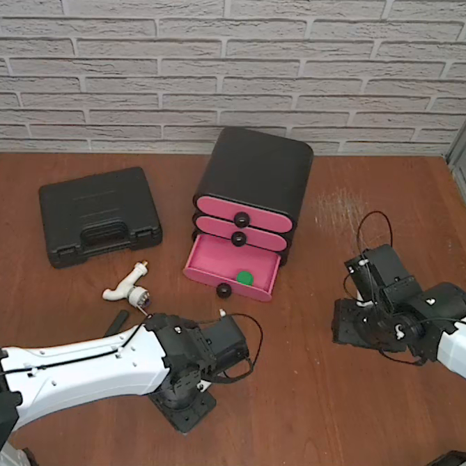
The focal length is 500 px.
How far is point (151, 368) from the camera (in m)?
0.544
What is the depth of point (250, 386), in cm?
88.0
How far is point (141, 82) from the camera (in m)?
1.114
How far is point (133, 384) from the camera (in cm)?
53.9
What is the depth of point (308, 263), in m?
1.042
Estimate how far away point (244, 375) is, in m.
0.693
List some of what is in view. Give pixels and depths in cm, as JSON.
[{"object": "black drawer cabinet", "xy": [267, 171], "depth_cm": 99.3}, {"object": "black plastic tool case", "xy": [106, 212], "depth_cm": 104.9}]
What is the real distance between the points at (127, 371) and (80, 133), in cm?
80.3
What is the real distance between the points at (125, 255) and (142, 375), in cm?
52.1
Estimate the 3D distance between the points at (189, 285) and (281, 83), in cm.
48.8
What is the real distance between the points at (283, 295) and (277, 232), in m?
0.147
